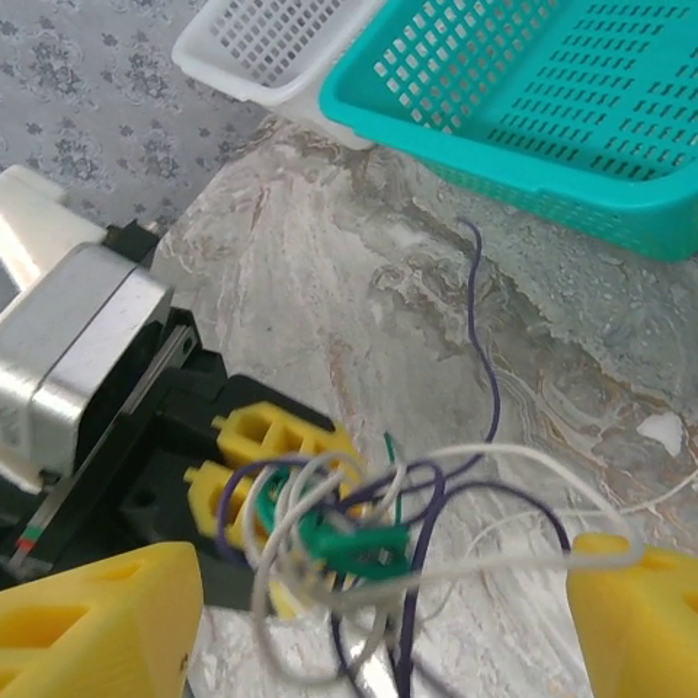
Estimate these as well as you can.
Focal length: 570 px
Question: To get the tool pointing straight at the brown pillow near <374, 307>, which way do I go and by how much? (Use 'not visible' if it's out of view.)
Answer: not visible

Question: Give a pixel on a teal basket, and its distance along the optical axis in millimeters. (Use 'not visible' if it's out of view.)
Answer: <608, 87>, 374mm

